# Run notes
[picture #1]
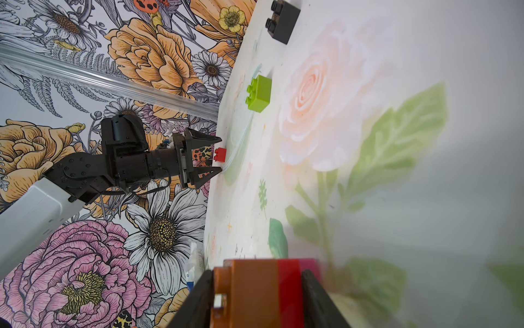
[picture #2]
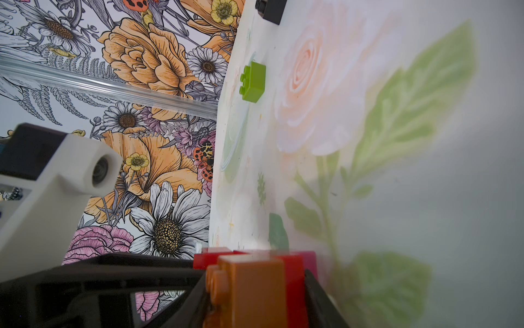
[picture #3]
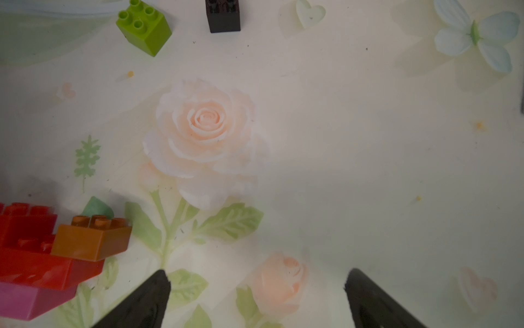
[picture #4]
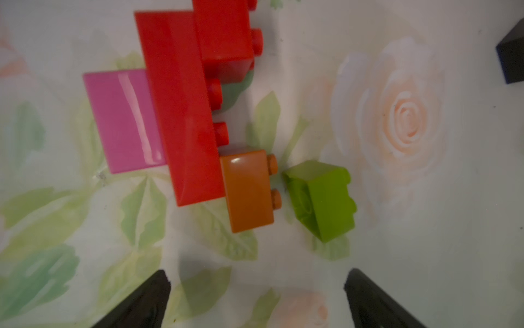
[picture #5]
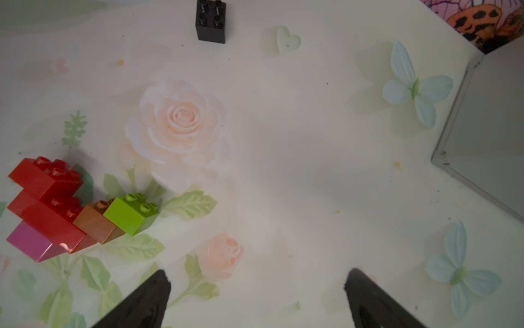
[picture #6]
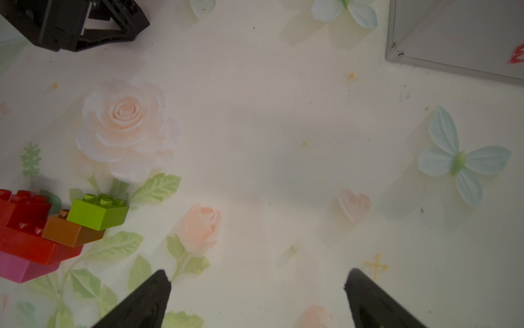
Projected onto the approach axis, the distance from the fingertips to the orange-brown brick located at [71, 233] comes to 6.2 cm.
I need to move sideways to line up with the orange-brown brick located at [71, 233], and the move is 17.1 cm left.
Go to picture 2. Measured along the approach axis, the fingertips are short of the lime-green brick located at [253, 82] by 17.9 cm.
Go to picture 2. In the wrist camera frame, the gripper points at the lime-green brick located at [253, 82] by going up.
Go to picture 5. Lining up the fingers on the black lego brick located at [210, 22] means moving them 5.4 cm left and 13.5 cm up.
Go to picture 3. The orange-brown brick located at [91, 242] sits 12.9 cm from the camera.
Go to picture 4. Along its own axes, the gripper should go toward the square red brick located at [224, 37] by 1.4 cm left and 9.9 cm up.
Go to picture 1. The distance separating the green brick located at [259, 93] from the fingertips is 19.8 cm.
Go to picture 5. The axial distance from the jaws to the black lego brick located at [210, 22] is 18.7 cm.
